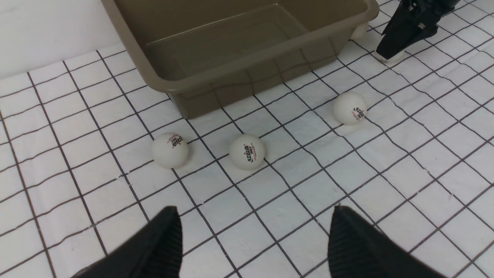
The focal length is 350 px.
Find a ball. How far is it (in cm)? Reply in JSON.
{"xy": [170, 148], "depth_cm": 37.3}
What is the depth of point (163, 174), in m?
0.393
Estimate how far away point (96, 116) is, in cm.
44.3
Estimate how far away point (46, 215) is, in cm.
36.2
